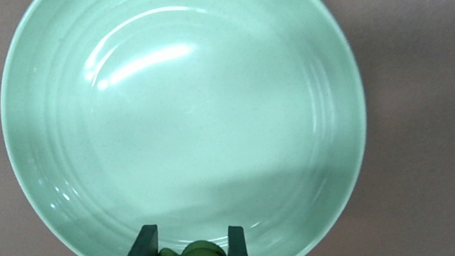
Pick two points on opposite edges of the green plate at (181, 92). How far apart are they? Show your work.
Real size ~ 19.3 cm
Edges: (2, 93), (364, 104)
Size in the image = sqrt((364 - 2)**2 + (104 - 93)**2) = 362 px
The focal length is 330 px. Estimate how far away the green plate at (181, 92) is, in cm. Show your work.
Distance from the camera = focal length * real size / size in the image = 330 * 19.3 / 362 = 17.6 cm
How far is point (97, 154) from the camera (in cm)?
20.8
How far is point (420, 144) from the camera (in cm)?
18.8
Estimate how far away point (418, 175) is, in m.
0.192
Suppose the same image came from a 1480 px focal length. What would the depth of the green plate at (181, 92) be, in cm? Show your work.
Distance from the camera = focal length * real size / size in the image = 1480 * 19.3 / 362 = 78.9 cm
